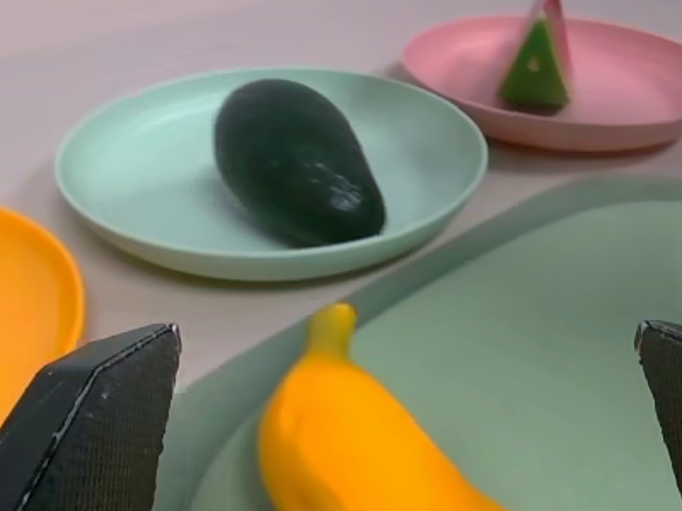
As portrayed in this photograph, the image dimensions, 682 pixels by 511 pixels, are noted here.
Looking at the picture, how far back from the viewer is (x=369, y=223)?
0.263 meters

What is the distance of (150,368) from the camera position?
89 mm

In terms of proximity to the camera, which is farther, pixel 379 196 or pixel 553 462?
pixel 379 196

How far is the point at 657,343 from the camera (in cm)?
9.6

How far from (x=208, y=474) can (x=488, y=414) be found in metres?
0.082

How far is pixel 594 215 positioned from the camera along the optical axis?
0.288 metres

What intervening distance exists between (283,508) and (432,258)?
0.138 meters

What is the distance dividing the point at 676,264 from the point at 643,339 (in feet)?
0.594

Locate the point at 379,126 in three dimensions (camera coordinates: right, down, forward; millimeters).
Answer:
(20, -67, 355)

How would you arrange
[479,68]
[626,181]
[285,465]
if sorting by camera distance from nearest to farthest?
[285,465], [626,181], [479,68]

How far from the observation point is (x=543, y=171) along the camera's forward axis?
0.326 meters

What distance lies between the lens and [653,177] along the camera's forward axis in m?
0.321

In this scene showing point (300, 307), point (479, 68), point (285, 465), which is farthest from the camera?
point (479, 68)

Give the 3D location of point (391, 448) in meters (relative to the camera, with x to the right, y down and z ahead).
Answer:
(0.011, 0.044, 0.149)

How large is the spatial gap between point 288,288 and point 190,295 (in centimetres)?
3.6

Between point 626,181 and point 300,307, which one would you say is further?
point 626,181

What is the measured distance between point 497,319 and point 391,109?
0.162 m

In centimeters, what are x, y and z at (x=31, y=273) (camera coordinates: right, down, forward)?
(-11.2, 0.7, 24.4)

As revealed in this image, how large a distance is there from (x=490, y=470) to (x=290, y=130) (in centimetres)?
15.5

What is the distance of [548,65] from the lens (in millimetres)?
355

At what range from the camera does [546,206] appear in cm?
29.8

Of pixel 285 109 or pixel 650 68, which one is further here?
pixel 650 68

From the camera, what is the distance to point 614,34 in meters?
0.451
